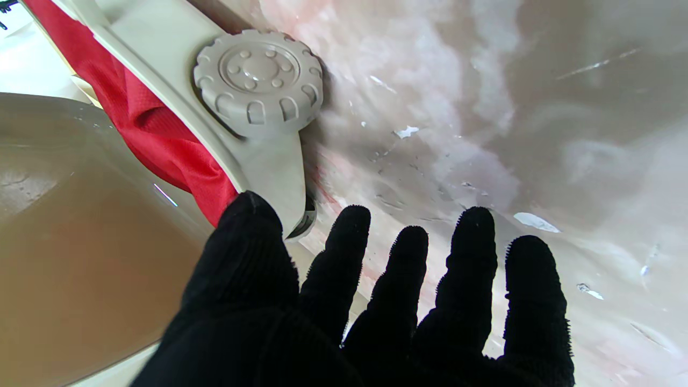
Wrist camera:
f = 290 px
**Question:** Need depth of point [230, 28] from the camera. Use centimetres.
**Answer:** around 17.8 centimetres

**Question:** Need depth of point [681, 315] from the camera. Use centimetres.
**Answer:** around 11.2 centimetres

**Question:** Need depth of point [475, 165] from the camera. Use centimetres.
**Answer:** around 12.8 centimetres

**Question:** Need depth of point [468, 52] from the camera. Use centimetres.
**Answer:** around 9.8 centimetres

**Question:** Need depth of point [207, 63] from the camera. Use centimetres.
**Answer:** around 13.1 centimetres

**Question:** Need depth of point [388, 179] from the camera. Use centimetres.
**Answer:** around 17.8 centimetres

